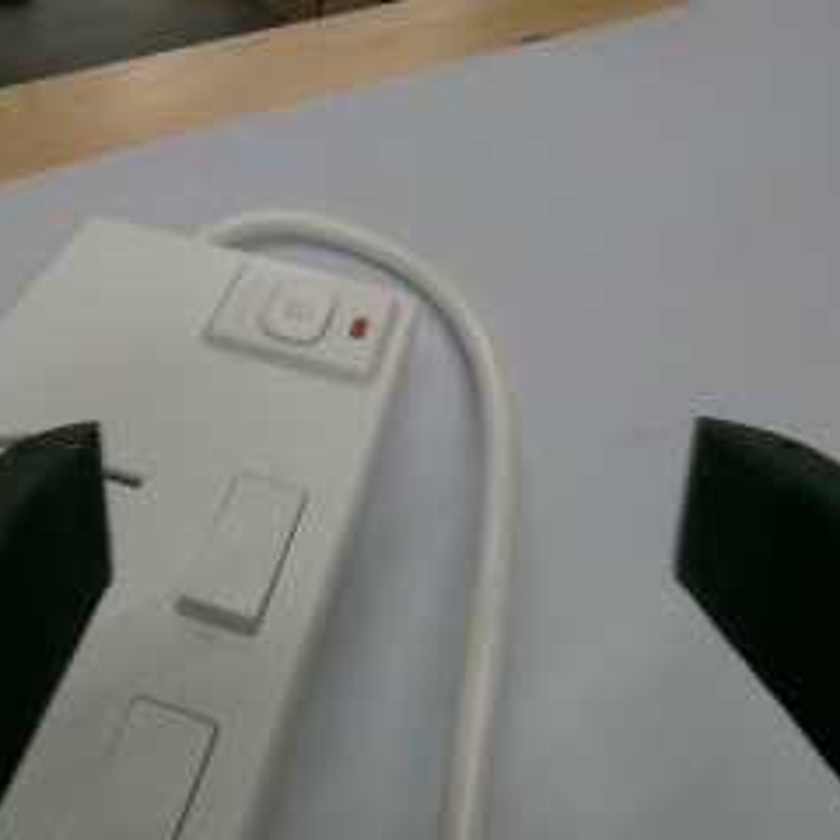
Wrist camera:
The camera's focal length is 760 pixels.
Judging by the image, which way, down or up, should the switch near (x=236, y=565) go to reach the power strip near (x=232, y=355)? up
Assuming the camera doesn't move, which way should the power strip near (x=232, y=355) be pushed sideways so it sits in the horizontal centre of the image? right
